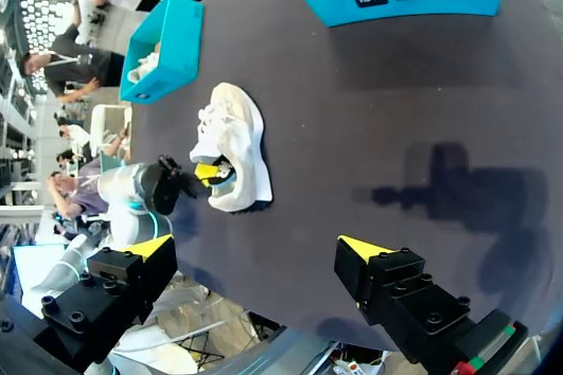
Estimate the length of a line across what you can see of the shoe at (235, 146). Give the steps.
Physical size ≈ 13.7 cm
Endpoints: (191, 152), (260, 143)
Apparent size = sqrt((260 - 191)^2 + (152 - 143)^2) = 70 px
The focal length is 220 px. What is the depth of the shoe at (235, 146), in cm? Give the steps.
Distance from the camera = focal length * physical size / apparent size = 220 * 13.7 / 70 = 43.1 cm
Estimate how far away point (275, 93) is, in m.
0.45
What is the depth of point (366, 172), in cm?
33.5
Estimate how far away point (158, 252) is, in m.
0.09
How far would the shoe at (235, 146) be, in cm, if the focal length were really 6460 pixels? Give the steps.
Distance from the camera = focal length * physical size / apparent size = 6460 * 13.7 / 70 = 1264.3 cm
